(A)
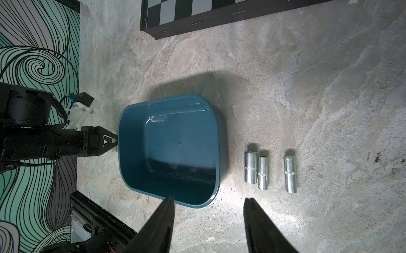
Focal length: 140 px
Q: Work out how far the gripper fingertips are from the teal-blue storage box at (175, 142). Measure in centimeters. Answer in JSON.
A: {"estimate_cm": 22.0}
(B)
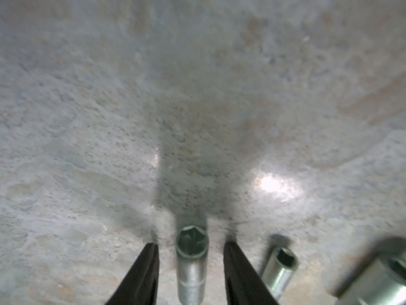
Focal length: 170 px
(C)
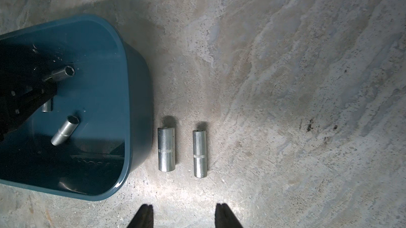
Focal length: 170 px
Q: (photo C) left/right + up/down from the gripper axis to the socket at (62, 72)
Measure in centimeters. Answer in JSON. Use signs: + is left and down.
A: {"left_cm": 16.3, "down_cm": -3.6}
